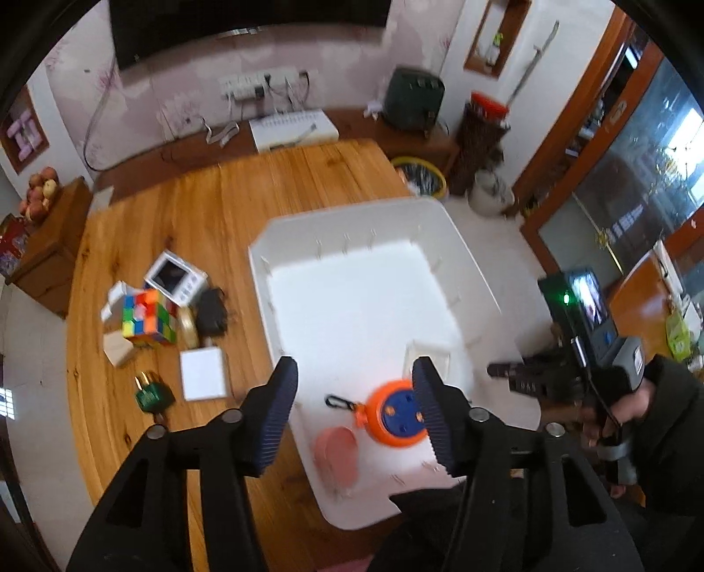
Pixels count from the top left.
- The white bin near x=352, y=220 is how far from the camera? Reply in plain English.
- 12.6 inches.
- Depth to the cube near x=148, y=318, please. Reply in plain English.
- About 9.5 inches.
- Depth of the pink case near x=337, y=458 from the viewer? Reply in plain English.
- Maybe 9.6 inches.
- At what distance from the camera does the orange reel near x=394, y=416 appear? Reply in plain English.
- Roughly 10.1 inches.
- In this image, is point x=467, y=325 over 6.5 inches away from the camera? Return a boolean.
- True
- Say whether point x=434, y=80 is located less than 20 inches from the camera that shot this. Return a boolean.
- False
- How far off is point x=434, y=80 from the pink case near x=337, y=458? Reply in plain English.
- Around 52.0 inches.
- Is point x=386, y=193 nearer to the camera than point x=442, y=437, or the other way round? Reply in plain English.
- Pretty sure it's point x=442, y=437.
